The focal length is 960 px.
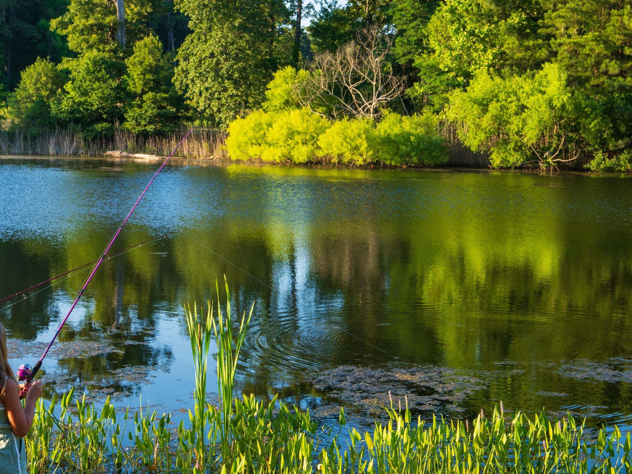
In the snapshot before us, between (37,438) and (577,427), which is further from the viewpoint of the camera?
(577,427)

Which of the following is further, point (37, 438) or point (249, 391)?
point (249, 391)

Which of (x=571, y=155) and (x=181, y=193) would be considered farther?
(x=571, y=155)

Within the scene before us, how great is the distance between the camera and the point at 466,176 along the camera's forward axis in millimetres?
38013

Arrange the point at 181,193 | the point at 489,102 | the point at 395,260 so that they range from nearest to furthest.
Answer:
the point at 395,260 → the point at 181,193 → the point at 489,102

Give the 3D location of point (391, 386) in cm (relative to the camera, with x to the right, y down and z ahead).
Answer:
(72, 146, 950)

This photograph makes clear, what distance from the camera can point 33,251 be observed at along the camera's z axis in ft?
58.5

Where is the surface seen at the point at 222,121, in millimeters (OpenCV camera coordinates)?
(-5024, -6206, 51230)

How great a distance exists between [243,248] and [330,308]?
585 centimetres

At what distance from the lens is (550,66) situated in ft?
139

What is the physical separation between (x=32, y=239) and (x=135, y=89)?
3540cm

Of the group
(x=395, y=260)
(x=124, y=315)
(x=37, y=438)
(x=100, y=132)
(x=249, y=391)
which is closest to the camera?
(x=37, y=438)

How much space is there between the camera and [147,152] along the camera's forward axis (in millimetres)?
51214

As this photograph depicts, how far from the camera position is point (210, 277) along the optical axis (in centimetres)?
1585

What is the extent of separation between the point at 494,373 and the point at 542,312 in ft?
11.8

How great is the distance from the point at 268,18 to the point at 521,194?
25.4 meters

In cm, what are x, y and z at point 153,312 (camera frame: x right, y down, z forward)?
(-224, 103, 1306)

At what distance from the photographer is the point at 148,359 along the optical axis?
34.2 ft

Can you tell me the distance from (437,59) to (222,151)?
1167 centimetres

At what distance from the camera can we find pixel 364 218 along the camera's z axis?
2434cm

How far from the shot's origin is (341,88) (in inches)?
1925

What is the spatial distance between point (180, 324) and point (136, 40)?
49221mm

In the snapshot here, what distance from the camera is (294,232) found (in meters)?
21.6
